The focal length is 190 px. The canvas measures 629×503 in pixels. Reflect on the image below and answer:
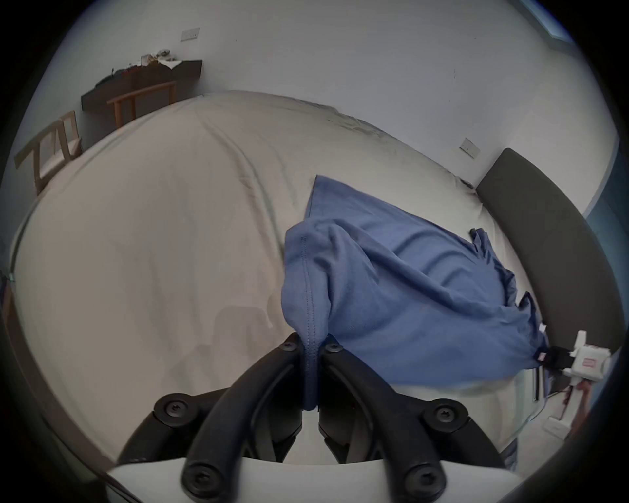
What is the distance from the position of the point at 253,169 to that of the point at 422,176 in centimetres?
67.0

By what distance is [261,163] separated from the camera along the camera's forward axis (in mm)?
337

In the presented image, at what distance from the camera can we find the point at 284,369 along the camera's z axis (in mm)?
69

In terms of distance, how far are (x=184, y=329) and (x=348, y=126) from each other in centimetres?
97.0

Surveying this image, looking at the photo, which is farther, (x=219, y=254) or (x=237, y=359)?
(x=219, y=254)

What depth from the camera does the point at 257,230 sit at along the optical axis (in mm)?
237

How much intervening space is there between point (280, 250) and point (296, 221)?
0.059 m

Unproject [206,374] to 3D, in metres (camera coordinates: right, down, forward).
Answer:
(-0.098, 0.111, 0.127)

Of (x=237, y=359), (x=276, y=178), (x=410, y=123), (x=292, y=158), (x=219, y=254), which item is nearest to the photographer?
(x=237, y=359)

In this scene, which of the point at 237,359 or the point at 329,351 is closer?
the point at 329,351

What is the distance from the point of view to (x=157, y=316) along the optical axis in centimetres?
13.8

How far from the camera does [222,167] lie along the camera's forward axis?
0.977ft

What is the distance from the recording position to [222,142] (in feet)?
1.176

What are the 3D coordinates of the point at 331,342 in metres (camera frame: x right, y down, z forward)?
(0.009, 0.048, 0.092)

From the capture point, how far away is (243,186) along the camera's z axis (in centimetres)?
28.1

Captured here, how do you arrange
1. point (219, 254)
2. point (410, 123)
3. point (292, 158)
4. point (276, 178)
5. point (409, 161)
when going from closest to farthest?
1. point (219, 254)
2. point (276, 178)
3. point (292, 158)
4. point (409, 161)
5. point (410, 123)

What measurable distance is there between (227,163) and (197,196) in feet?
0.365

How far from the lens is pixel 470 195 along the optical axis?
2.919 feet

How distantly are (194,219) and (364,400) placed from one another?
26.2cm

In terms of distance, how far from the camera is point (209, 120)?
437 millimetres

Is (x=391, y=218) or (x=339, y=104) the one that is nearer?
(x=391, y=218)

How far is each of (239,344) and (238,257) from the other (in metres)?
0.097

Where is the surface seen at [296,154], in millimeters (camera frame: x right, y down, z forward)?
(-42, -235, 406)
